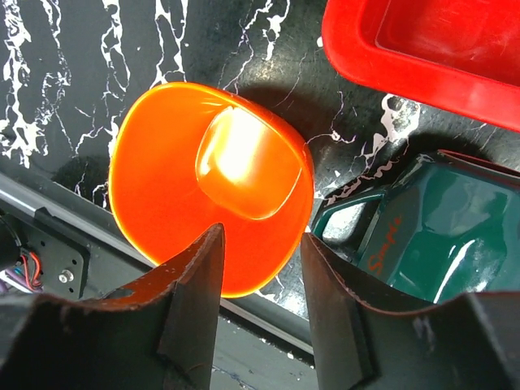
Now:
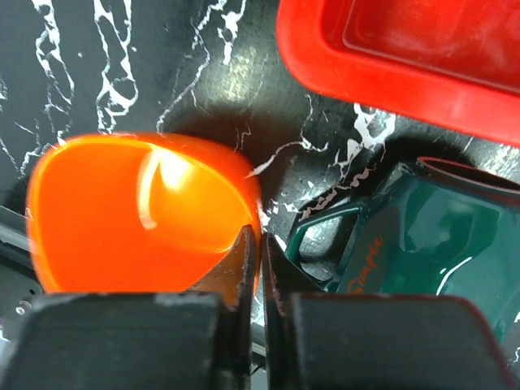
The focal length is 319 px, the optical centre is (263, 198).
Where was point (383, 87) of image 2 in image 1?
[410, 78]
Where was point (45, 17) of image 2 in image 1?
[112, 15]
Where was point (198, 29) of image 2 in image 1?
[245, 29]
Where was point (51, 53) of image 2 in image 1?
[114, 47]
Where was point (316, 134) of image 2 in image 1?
[345, 127]
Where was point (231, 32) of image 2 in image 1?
[275, 32]
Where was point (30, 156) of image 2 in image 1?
[85, 137]
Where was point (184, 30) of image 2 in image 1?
[233, 30]
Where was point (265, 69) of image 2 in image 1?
[302, 66]
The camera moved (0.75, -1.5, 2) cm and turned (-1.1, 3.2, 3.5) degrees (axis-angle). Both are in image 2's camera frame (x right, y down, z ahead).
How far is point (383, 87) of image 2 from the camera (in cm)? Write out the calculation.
Match in image 1: (410, 78)
Lens distortion: small
Without the rotation = (410, 78) rotated by (1.1, -3.2, -3.5) degrees = (382, 66)
Disparity in y = 66 - 87 = -21 px
Pixels from centre = 66 - 198 = -132 px
Depth = (focal length * move down - pixels from centre * move ahead) / disparity = (319 * (-1.5) - (-132) * 2) / (-21) = (-478.5 - (-264)) / (-21) = -214.5 / (-21) = 10.2 cm
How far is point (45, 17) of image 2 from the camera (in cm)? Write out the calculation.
Match in image 1: (112, 15)
Lens distortion: small
Without the rotation = (112, 15) rotated by (1.1, -3.2, -3.5) degrees = (76, 12)
Disparity in x = 76 - 45 = 31 px
Pixels from centre = 76 - 263 = -187 px
Depth = (focal length * move right - pixels from centre * move ahead) / disparity = (319 * 0.75 - (-187) * 2) / 31 = (239.25 - (-374)) / 31 = 613.25 / 31 = 19.8 cm
